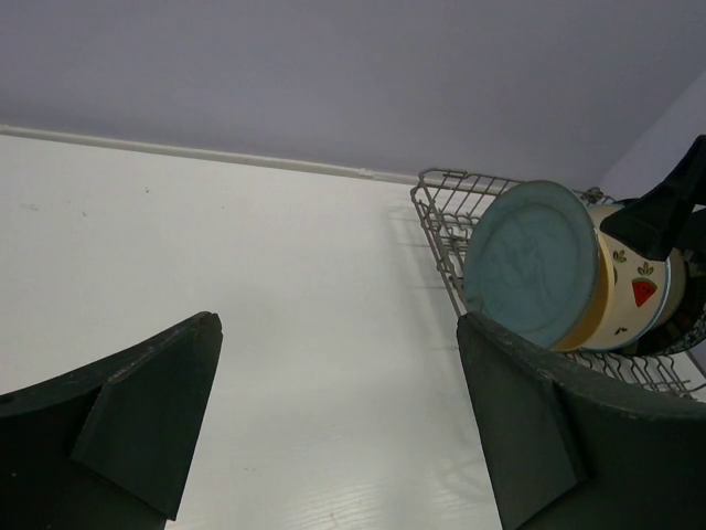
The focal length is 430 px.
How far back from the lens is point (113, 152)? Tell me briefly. Maybe 59.4 centimeters.
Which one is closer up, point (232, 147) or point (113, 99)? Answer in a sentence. Point (113, 99) is nearer.
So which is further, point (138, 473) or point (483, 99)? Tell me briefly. point (483, 99)
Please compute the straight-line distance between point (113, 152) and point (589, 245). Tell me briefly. ~61.8 centimeters
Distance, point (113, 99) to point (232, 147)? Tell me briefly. About 17.5 centimeters.
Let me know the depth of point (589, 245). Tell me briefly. 45.6 centimeters from the camera.
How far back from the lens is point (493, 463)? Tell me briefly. About 11.6 centimeters.
